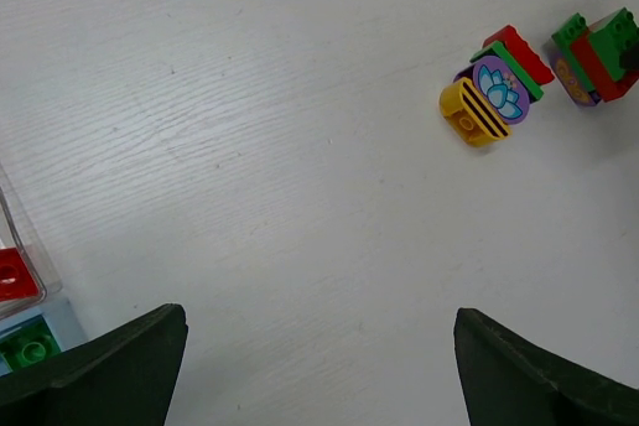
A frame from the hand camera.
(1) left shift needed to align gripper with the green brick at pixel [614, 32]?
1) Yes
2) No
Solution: 2
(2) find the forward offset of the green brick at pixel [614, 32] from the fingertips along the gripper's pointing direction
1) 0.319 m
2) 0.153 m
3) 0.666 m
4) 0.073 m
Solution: 1
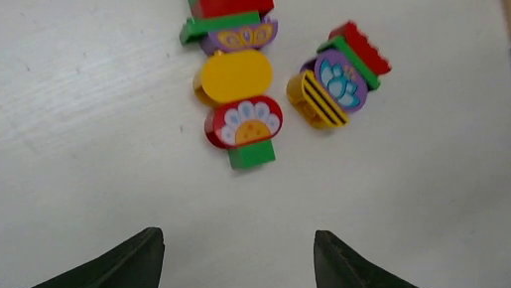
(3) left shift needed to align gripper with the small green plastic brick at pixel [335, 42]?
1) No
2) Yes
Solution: 1
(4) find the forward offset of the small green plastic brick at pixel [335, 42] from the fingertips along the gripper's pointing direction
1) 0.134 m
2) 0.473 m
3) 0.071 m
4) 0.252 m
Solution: 4
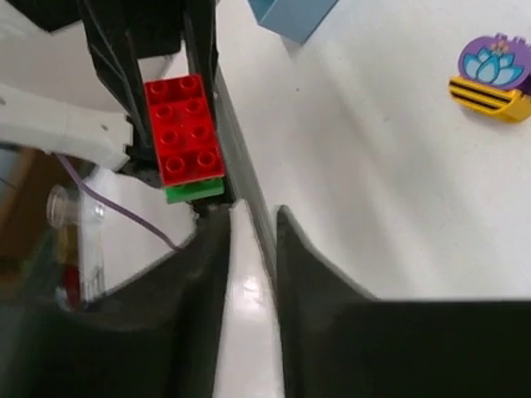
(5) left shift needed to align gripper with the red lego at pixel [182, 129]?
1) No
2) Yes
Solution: 2
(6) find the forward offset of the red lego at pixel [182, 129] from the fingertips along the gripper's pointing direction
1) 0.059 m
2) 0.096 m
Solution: 2
